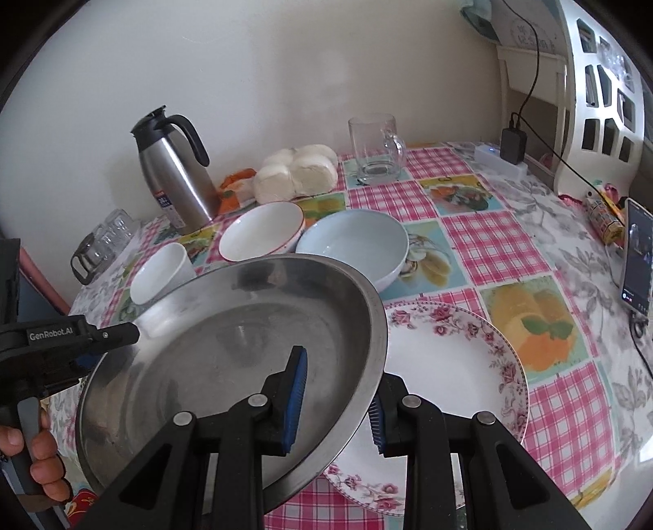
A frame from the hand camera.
**Which is closer to where the photo was taken from, the floral plate near (449, 367) or pixel (499, 172)? Reply in plain English.**
That would be the floral plate near (449, 367).

**Is pixel (221, 289) in front of pixel (352, 493), as seen from the camera?**
no

**hey which is further back, pixel (240, 175) or pixel (409, 388)
Reply in plain English.**
Pixel (240, 175) is further away.

